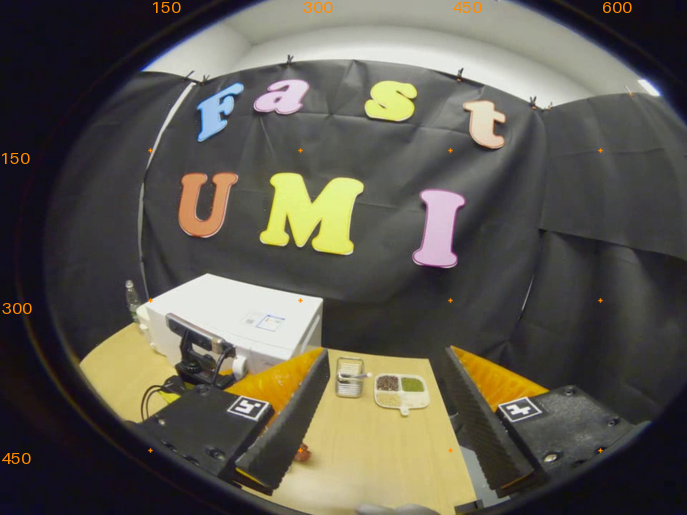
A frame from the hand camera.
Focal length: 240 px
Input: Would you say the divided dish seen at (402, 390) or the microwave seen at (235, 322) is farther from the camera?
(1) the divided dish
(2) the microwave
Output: (1)
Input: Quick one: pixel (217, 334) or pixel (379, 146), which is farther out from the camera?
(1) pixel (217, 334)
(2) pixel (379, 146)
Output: (2)
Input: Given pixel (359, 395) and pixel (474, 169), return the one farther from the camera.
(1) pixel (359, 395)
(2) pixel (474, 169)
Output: (2)
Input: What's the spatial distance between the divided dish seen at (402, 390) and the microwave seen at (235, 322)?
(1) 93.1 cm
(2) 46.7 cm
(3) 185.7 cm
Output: (2)
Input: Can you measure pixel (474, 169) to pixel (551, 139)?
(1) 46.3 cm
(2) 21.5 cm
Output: (1)
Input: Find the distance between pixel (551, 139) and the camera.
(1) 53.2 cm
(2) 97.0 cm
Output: (1)
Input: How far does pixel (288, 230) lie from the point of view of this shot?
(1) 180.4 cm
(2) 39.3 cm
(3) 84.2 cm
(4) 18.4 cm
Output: (3)
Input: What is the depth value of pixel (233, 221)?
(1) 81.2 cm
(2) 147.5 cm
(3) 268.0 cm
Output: (1)
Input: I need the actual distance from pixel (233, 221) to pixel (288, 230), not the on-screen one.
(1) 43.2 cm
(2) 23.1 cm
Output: (2)
